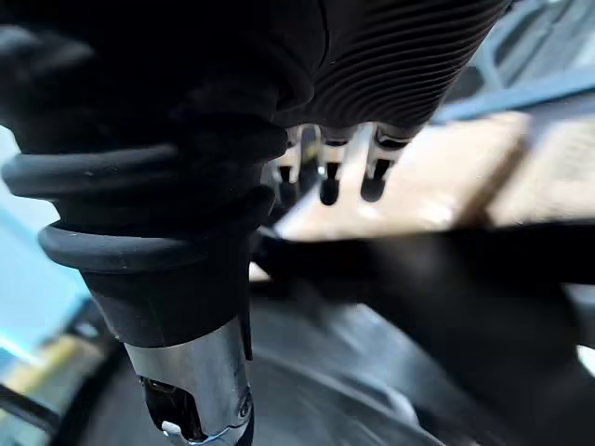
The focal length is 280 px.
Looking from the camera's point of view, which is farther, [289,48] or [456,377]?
[456,377]

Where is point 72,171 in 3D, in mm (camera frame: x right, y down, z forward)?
(-38, -11, 49)

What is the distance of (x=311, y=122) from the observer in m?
0.091

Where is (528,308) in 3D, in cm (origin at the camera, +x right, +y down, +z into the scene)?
(9.3, 2.9, 10.9)

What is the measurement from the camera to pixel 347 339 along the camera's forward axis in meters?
0.150

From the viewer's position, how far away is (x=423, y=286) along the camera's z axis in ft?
0.471

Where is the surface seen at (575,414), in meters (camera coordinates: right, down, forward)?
(0.084, 0.053, 0.080)

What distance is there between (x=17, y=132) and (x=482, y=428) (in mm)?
143

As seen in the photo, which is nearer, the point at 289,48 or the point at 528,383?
the point at 289,48

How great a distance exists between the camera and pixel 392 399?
0.385ft

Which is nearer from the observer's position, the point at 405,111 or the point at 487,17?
the point at 487,17

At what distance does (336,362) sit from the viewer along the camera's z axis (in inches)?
5.72

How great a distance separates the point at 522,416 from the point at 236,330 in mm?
92

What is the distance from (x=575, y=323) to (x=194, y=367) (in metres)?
0.127

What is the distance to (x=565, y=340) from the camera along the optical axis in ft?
0.312

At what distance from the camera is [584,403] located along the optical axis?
81mm

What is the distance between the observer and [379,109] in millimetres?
83

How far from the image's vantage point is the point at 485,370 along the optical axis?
0.104m

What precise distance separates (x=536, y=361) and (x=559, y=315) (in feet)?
0.066

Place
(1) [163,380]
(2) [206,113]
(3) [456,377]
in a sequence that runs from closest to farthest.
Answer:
(2) [206,113], (1) [163,380], (3) [456,377]

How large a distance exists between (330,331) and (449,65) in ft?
0.444

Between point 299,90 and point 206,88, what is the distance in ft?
0.074

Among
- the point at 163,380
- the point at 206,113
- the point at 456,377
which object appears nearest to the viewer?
the point at 206,113
